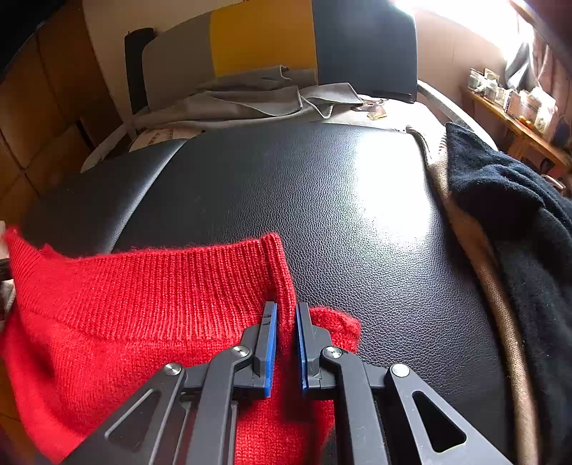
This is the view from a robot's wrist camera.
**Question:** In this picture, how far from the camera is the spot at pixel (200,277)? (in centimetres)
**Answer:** Close to 14.8cm.

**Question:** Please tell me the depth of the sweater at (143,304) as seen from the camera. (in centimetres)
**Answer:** It's roughly 13.6cm from the lens.

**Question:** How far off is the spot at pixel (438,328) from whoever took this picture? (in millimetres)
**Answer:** About 116mm.

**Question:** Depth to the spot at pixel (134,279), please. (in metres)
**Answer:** The camera is 0.147m from the spot at pixel (134,279).

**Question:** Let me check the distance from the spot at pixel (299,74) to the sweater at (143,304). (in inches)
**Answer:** They're about 30.2in apart.

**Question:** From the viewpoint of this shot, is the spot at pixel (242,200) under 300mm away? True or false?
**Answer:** true

